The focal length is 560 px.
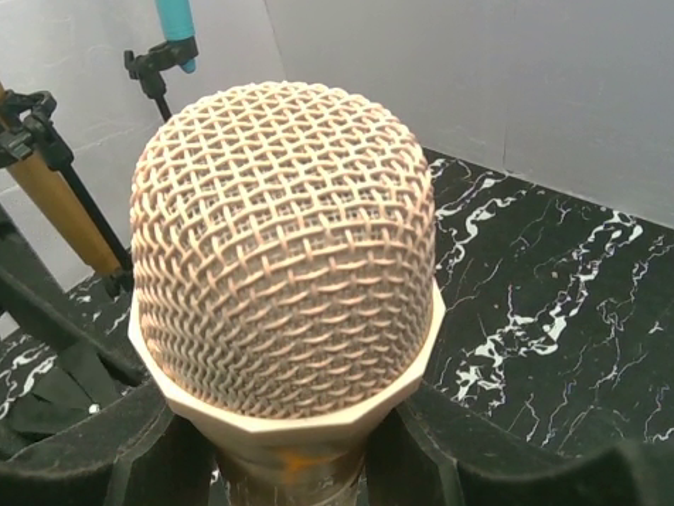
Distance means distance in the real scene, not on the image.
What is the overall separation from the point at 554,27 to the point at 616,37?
0.06 metres

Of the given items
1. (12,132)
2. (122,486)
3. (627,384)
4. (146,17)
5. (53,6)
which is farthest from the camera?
(146,17)

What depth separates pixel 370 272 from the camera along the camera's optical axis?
0.215ft

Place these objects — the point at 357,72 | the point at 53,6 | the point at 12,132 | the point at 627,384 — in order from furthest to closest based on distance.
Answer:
the point at 357,72, the point at 53,6, the point at 627,384, the point at 12,132

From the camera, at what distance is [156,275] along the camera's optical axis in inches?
2.69

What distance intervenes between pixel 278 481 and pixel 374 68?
0.76m

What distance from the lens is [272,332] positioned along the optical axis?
0.210ft

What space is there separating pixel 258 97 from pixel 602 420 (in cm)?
48.6

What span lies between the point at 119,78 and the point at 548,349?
620 millimetres

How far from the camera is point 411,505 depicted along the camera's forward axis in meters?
0.08

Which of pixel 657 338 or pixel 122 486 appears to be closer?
pixel 122 486

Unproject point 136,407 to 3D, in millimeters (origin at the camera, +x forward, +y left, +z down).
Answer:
(91, 34, 26)

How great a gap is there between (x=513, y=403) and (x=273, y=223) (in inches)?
19.08

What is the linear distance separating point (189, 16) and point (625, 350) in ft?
1.71

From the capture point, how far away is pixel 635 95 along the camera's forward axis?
562 mm

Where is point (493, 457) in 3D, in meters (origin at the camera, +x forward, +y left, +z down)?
(0.072, -0.020, 0.026)

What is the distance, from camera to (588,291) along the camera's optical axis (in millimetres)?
570

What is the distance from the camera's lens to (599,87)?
0.58m

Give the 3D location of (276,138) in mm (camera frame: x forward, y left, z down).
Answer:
(69, 8, -14)

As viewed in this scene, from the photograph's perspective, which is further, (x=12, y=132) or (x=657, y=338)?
(x=657, y=338)

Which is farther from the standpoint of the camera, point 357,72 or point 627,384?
point 357,72

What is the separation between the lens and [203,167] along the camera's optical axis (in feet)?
0.22

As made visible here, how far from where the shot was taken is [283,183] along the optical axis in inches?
2.54
